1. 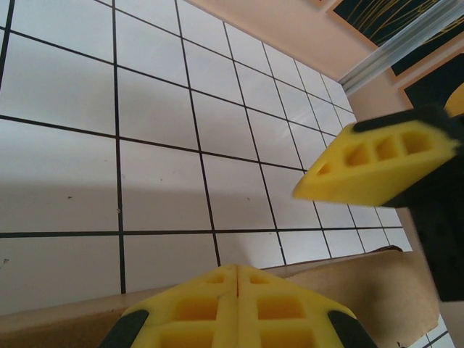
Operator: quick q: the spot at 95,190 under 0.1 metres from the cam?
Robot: No.
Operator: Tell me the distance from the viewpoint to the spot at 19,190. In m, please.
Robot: 0.221
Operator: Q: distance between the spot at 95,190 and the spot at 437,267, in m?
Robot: 0.255
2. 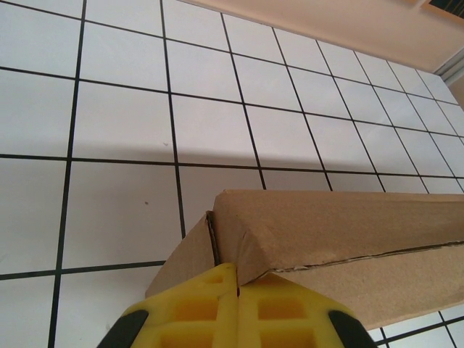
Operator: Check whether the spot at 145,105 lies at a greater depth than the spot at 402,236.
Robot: Yes.
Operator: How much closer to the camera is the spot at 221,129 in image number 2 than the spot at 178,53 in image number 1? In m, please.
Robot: 0.064
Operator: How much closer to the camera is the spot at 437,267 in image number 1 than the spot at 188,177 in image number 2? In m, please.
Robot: 0.154
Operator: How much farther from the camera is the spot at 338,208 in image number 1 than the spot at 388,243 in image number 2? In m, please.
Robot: 0.379
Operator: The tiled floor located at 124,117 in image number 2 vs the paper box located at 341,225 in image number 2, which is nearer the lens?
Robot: paper box
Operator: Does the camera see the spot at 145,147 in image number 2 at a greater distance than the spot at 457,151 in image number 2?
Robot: No.
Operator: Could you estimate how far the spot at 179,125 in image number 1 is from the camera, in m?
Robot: 0.352
